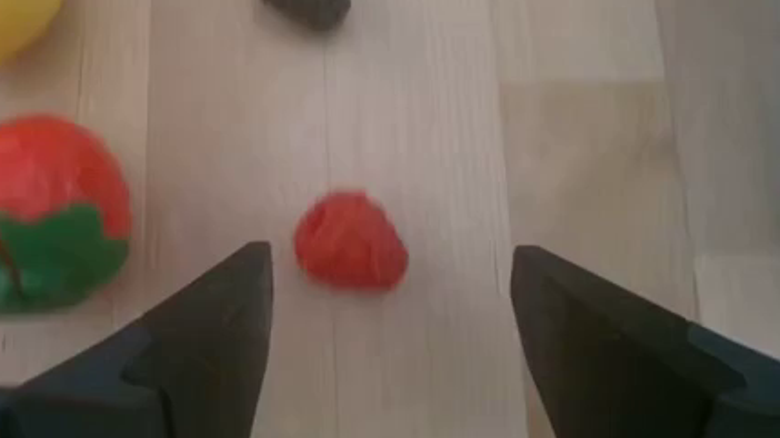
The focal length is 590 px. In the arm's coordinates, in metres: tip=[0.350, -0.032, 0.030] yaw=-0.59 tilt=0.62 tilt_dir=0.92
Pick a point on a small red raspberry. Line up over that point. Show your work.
Small red raspberry: at (350, 249)
Where the gripper would land: (372, 299)
Error right in the image ≈ -0.006 m
Error up in the image ≈ 0.011 m
Image right, in the arm's axes = (cos(yaw), sin(yaw)) = (cos(-0.59), sin(-0.59)) = (0.831, -0.556)
Image up, in the arm's axes = (-sin(yaw), cos(yaw)) = (0.556, 0.831)
Move = error right * image right + error up * image up = -0.006 * (0.831, -0.556) + 0.011 * (0.556, 0.831) = (0.001, 0.012) m
Goal = tip + move = (0.350, -0.032) + (0.001, 0.012) = (0.351, -0.020) m
Length of the move = sqrt(0.001^2 + 0.012^2) = 0.012 m
Lined up already (within 0.02 m)? 0.012 < 0.02, so yes
